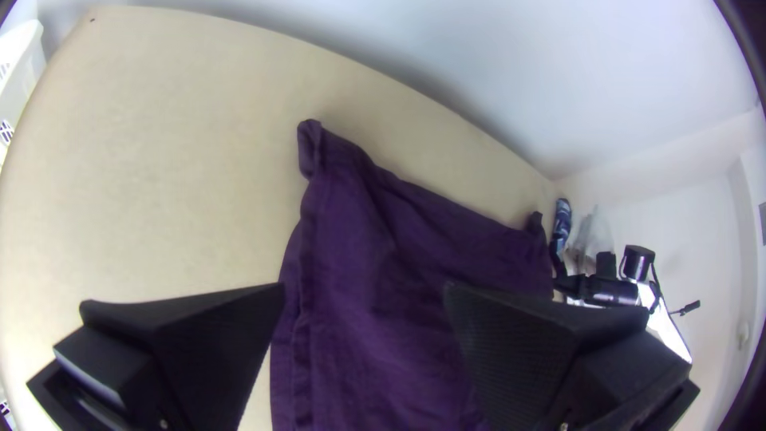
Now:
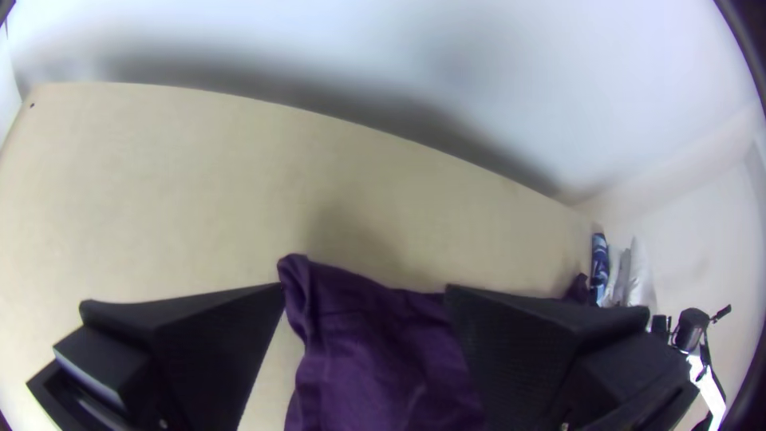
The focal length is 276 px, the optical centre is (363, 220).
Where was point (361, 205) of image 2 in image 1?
[355, 112]
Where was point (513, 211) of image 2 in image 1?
[476, 150]
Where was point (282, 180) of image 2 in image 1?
[301, 86]
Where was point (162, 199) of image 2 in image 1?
[216, 86]
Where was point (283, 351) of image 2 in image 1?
[292, 194]
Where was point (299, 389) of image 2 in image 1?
[301, 221]
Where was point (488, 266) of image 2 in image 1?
[450, 181]
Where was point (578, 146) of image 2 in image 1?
[548, 120]
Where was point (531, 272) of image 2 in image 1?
[490, 200]
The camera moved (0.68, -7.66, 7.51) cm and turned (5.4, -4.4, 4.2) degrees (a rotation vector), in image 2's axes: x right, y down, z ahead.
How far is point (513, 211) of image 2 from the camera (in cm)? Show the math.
Same point in image 1: (476, 150)
Lens distortion: too large to triangulate
Estimated depth ≈ 32.3 cm
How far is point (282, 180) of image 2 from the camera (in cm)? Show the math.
Same point in image 1: (301, 86)
Lens distortion: too large to triangulate
Estimated depth ≈ 18.7 cm
